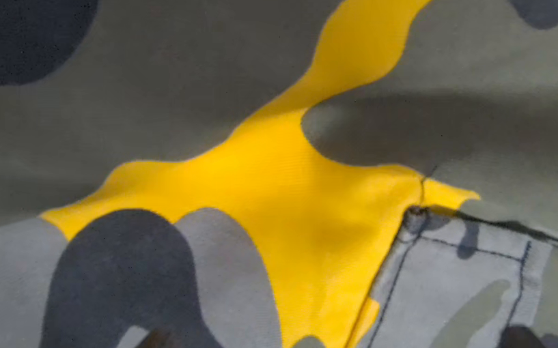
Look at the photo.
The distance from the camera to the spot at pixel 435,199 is 12.7 centimetres.
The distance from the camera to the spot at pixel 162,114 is 11.3 centimetres.
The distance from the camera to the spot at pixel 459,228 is 13.5 centimetres.
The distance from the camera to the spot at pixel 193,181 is 12.7 centimetres.
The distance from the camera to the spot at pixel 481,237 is 13.8 centimetres.
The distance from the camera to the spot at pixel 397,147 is 12.1 centimetres.
